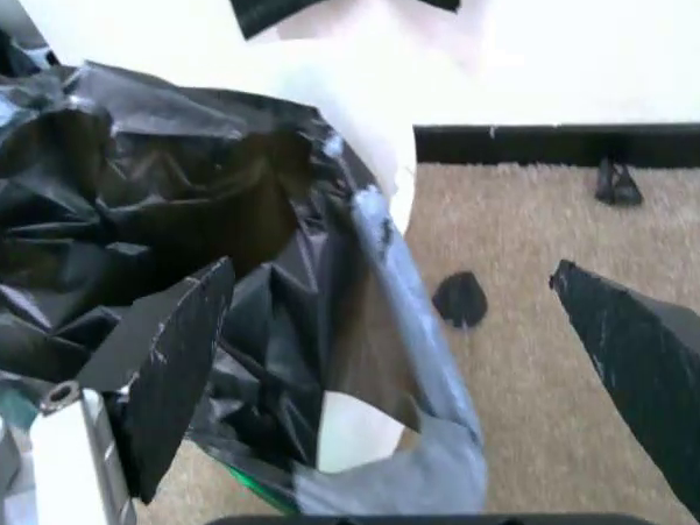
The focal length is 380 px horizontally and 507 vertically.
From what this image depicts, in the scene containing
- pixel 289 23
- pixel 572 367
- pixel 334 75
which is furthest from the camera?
pixel 289 23

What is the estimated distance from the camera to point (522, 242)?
0.505m

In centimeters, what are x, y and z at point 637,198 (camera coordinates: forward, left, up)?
(48.6, -37.5, 6.3)

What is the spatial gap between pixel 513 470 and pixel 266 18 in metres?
0.487

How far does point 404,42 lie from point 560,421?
396 millimetres

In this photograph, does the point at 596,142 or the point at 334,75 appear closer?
the point at 334,75

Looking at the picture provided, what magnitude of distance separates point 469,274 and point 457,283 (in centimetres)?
2.0

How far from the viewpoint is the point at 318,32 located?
0.533 m

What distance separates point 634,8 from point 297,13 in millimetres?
389

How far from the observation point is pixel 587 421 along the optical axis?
1.269ft

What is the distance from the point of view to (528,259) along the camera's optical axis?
492 millimetres

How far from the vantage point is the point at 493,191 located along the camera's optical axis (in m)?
0.555

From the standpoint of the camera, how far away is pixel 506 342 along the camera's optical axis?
1.466 feet

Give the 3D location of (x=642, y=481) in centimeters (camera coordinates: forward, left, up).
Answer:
(35.3, -27.6, -15.5)

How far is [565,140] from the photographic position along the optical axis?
525mm

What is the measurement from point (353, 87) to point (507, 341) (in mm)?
292

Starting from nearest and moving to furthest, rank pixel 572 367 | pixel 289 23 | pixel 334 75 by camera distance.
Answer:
pixel 334 75 → pixel 572 367 → pixel 289 23

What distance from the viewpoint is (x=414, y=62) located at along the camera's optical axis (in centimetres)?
52.2

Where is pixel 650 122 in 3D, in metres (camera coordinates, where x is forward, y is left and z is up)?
(0.483, -0.390, 0.136)

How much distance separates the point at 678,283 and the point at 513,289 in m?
0.181

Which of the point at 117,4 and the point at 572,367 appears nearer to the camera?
the point at 572,367

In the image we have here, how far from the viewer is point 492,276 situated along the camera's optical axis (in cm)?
49.2
